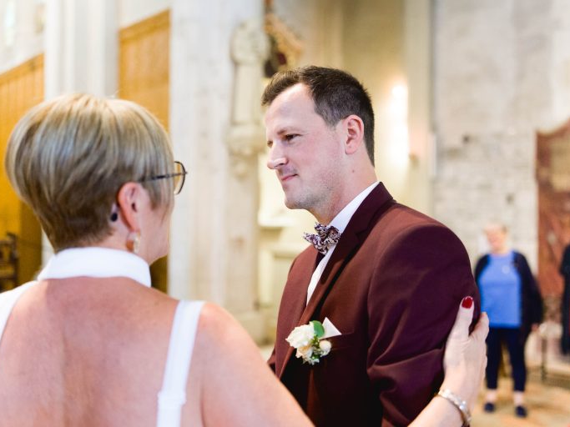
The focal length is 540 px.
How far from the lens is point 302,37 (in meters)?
10.3

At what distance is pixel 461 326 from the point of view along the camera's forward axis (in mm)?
1387

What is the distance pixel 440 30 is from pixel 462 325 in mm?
7746

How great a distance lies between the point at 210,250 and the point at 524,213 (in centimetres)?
425

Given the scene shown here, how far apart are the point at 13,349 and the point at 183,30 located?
6182mm

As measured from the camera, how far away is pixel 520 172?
7448mm

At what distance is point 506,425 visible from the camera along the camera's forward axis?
5052 mm

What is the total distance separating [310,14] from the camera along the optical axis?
1097 centimetres

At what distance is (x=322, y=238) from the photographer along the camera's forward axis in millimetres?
1815

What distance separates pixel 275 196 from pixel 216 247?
150 inches

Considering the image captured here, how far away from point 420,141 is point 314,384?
7.13m

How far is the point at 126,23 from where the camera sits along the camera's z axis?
7.17 m

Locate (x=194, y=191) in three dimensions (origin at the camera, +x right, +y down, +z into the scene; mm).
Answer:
(-1119, -272, 6603)

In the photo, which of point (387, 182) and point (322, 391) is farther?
point (387, 182)

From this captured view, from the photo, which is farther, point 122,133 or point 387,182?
point 387,182

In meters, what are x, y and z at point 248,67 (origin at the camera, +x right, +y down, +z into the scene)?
(-0.47, -1.86, 6.84)

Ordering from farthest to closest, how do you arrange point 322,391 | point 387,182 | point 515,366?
point 387,182
point 515,366
point 322,391

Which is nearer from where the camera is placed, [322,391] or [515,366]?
[322,391]

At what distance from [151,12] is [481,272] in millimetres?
5150

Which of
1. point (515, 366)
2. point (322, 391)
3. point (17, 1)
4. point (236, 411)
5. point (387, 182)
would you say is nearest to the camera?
point (236, 411)

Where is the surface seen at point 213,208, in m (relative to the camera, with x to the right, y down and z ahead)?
(-0.90, -0.07, 6.71)

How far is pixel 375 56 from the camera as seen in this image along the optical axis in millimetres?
11880

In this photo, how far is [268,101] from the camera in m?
1.91
